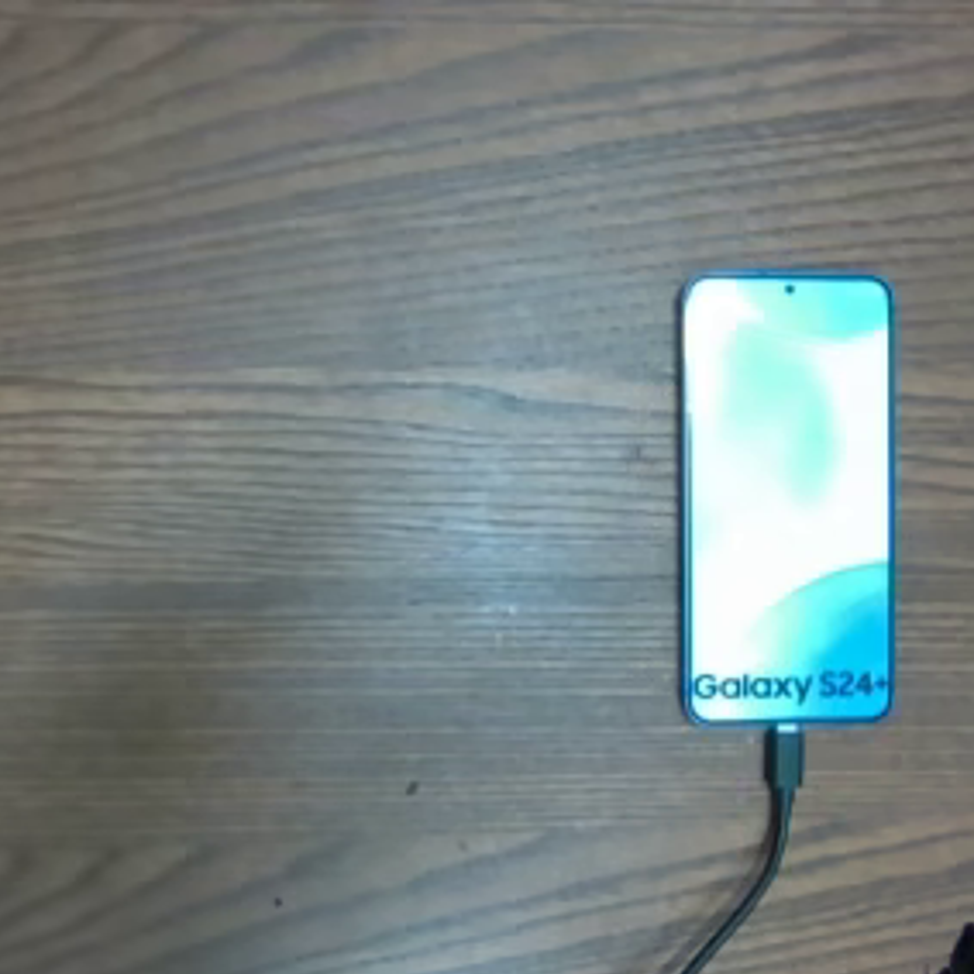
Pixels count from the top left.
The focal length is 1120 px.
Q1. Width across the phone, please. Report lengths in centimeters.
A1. 7.5 cm.

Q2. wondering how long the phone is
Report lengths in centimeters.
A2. 15.7 cm.

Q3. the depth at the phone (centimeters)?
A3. 39.1 cm.

